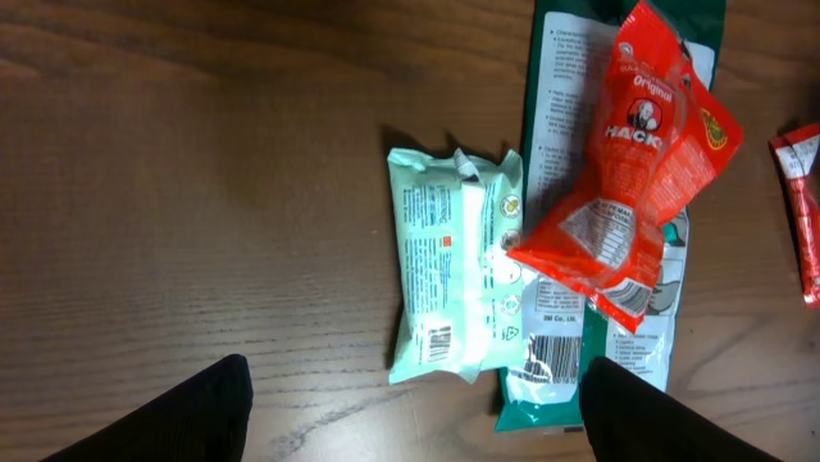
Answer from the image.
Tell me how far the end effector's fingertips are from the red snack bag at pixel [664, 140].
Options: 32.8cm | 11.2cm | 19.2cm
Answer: 19.2cm
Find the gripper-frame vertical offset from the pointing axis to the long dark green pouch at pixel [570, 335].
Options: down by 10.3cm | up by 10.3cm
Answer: down by 10.3cm
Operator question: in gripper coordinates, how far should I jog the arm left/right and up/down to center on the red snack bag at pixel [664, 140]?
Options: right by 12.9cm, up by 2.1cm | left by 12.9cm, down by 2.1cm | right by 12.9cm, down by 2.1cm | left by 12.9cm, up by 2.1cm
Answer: right by 12.9cm, up by 2.1cm
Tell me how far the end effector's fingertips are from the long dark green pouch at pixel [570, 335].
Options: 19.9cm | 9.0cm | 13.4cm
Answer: 19.9cm
